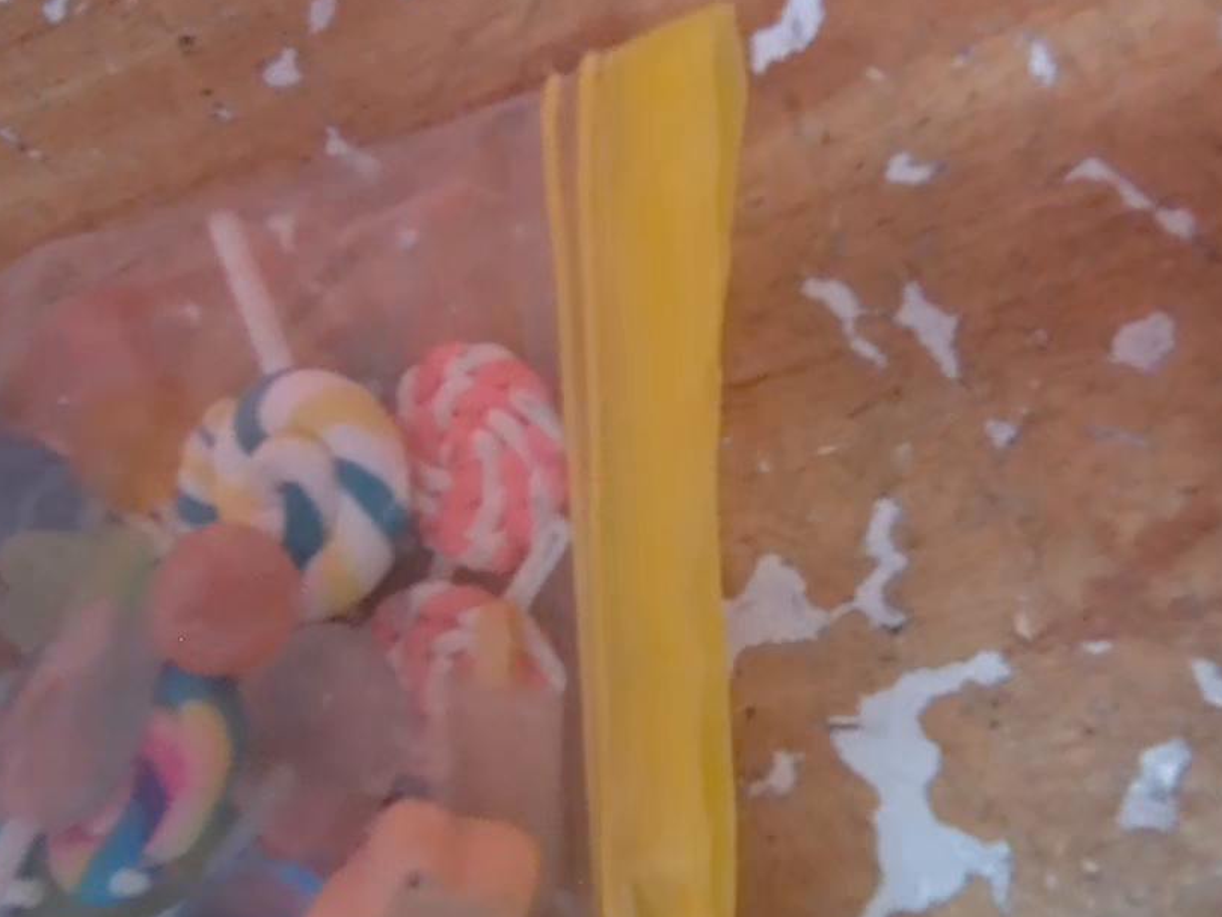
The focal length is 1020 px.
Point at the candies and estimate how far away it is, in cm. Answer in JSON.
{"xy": [294, 483], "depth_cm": 11.4}
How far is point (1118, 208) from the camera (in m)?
0.106
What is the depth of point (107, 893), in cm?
10.7
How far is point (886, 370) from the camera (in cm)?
11.1
